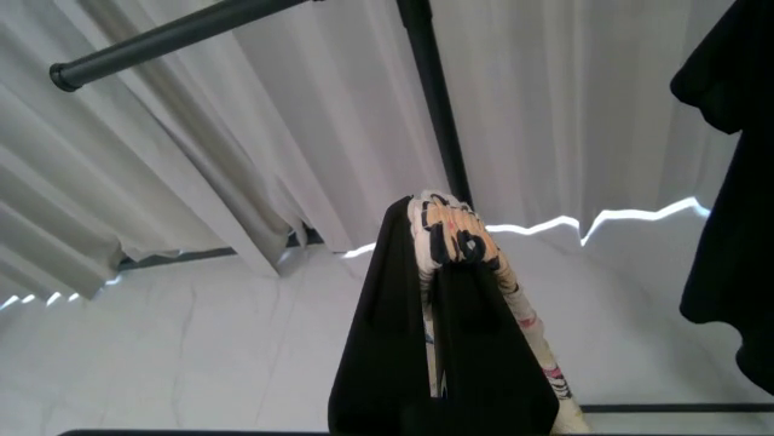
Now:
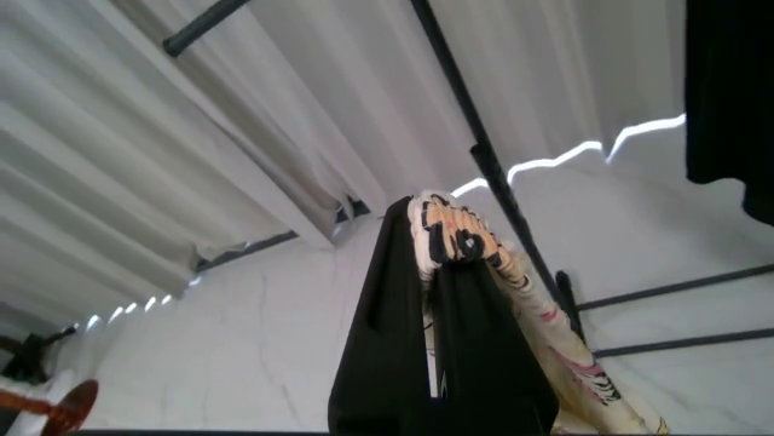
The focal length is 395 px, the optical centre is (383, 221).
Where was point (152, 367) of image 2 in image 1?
[39, 379]
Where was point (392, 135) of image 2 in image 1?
[362, 171]
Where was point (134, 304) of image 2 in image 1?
[33, 296]
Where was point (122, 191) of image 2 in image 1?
[35, 171]
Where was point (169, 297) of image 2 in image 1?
[78, 295]
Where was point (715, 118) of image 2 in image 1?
[735, 270]
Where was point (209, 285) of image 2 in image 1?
[130, 288]
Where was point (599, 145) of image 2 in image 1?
[576, 223]
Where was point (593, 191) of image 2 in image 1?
[563, 273]
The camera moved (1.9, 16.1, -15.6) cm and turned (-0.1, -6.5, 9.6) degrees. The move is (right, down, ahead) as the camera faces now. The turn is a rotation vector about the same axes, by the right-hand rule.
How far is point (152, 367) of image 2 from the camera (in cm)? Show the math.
In image 1: (39, 379)
Lens distortion: small
With the camera's turn undone = (39, 379) rotated by (0.1, 6.5, -9.6) degrees = (138, 413)
Parallax in y = 413 - 367 = 46 px
Pixels from centre = 413 - 221 = 192 px
Depth = (focal length * move down - pixels from centre * move ahead) / parallax = (395 * 16.1 - 192 * (-15.6)) / 46 = (6359.5 - (-2995.2)) / 46 = 9354.7 / 46 = 203.4 cm
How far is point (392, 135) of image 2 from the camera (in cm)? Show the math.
In image 1: (362, 171)
Lens distortion: small
With the camera's turn undone = (362, 171) rotated by (0.1, 6.5, -9.6) degrees = (399, 171)
Parallax in y = 171 - 135 = 36 px
Pixels from centre = 171 - 221 = -50 px
Depth = (focal length * move down - pixels from centre * move ahead) / parallax = (395 * 16.1 - (-50) * (-15.6)) / 36 = (6359.5 - 780) / 36 = 5579.5 / 36 = 155.0 cm
